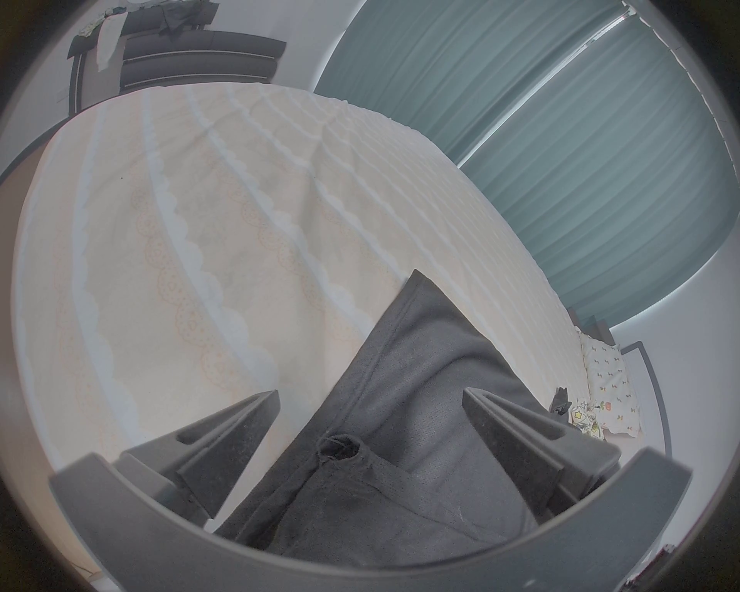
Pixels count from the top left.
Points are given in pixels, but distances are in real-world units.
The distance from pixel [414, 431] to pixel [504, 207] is 61.3 inches.
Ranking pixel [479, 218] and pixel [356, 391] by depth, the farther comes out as pixel [479, 218].
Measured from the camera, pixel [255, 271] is 4.9 inches away.
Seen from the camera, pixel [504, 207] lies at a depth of 45.9 inches.
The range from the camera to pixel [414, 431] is 4.8 inches.
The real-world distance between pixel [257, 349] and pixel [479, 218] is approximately 25.8 inches.
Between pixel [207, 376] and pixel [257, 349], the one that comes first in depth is pixel [207, 376].
